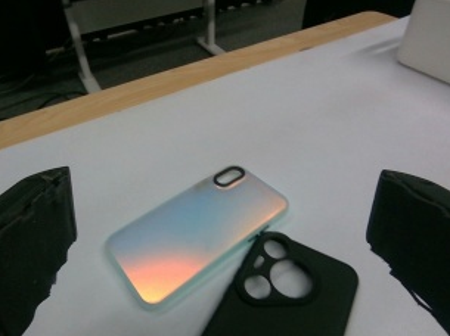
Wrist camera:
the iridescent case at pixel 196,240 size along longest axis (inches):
6
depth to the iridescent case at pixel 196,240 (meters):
0.26
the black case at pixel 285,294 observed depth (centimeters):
23
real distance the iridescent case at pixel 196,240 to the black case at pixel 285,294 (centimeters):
8
